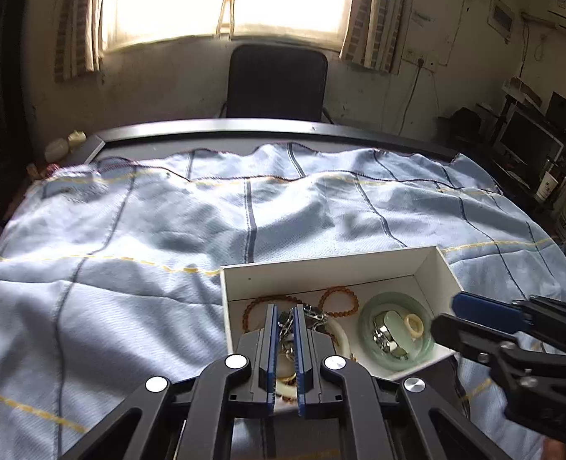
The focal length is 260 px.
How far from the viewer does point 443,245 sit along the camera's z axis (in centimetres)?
26.2

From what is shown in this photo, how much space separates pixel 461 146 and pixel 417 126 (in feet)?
0.935

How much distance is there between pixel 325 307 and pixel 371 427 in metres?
0.152

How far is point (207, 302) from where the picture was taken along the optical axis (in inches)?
7.44

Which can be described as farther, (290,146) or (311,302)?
(290,146)

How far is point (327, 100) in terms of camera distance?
3.733 ft

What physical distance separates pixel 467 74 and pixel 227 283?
5.641 ft

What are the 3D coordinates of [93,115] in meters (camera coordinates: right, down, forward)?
(-0.936, -0.588, 0.923)

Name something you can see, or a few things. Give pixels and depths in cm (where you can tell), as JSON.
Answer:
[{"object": "screen", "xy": [529, 143]}, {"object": "blue cloth", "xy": [152, 256], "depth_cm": 21.3}, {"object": "bright window", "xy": [222, 1]}, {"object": "black chair", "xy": [275, 82], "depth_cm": 98.6}, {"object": "dark table", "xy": [243, 128], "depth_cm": 44.4}]

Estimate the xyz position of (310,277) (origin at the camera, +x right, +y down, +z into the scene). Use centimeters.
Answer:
(2.1, 3.6, 19.3)

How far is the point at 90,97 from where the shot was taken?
85.9 centimetres

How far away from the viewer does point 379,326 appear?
173 millimetres

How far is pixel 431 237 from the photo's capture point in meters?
0.278

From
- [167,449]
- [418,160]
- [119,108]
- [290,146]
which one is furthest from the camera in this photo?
[119,108]

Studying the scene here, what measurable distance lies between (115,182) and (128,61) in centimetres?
99.7

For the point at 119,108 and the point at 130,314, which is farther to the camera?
the point at 119,108

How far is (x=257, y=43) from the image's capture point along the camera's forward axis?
0.901m

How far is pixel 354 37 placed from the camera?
0.835 metres
